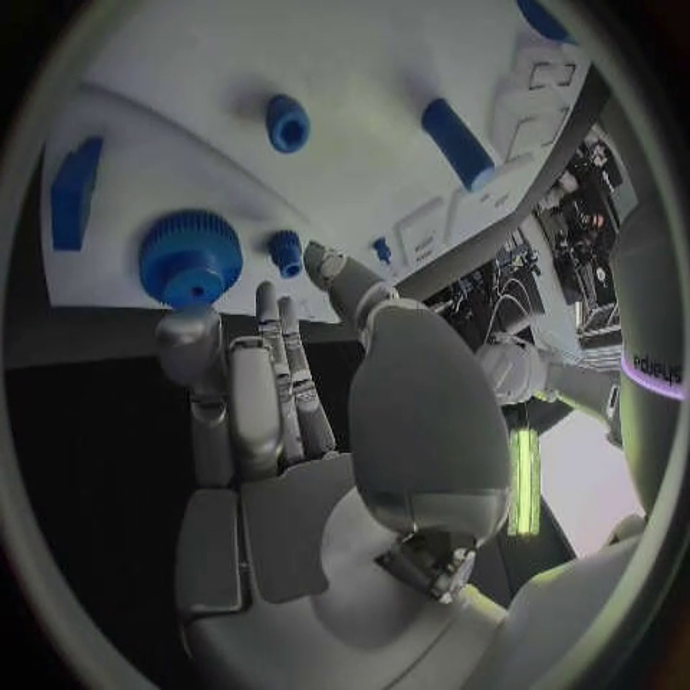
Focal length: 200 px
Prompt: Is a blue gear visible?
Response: Yes

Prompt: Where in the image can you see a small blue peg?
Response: (286, 252)

